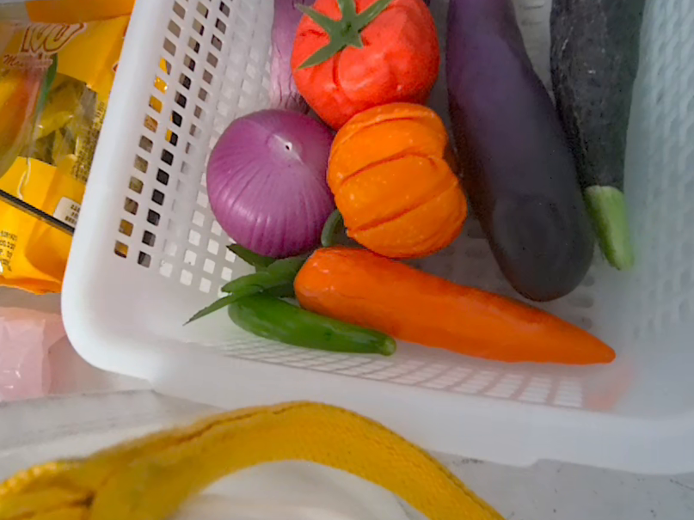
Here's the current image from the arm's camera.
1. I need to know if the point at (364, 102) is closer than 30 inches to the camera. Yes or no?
Yes
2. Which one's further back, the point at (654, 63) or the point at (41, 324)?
The point at (41, 324)
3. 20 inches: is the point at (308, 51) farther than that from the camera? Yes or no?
No
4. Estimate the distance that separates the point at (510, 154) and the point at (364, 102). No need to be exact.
3 inches
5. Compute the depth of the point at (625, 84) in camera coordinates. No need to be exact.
11 inches
